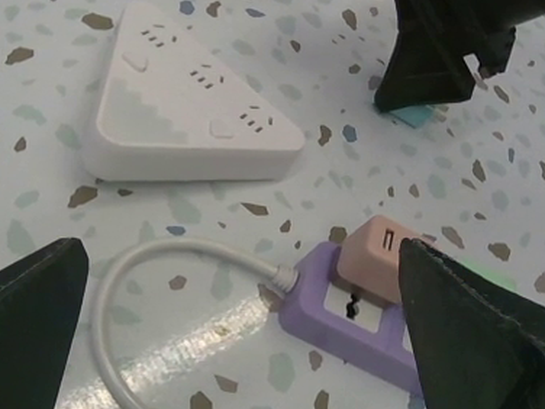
- To push the white power strip at column 173, row 118 closer to the purple power strip at column 380, row 353, which way in the camera image should the gripper shove it, right or left?
- right
- To find the white power strip at column 173, row 118 in a copy of this photo flipped top-to-bottom, should you look on the right or left?
- left
